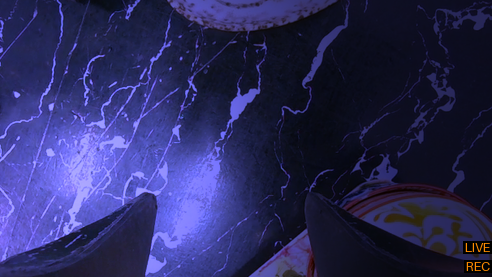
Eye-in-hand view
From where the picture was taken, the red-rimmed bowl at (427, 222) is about 8.4 inches away.
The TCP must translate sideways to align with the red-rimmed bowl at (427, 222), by 5.2 inches right.
